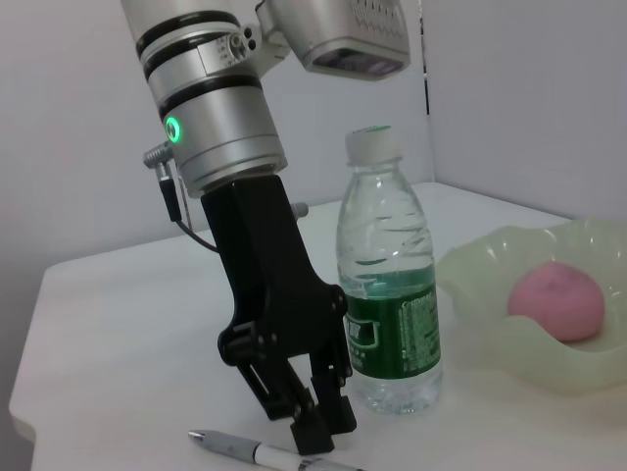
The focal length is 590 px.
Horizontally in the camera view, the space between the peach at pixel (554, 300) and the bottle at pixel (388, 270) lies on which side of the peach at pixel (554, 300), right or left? left
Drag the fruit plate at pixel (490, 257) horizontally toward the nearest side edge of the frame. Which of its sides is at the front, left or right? right
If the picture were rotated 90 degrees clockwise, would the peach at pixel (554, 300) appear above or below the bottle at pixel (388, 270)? below
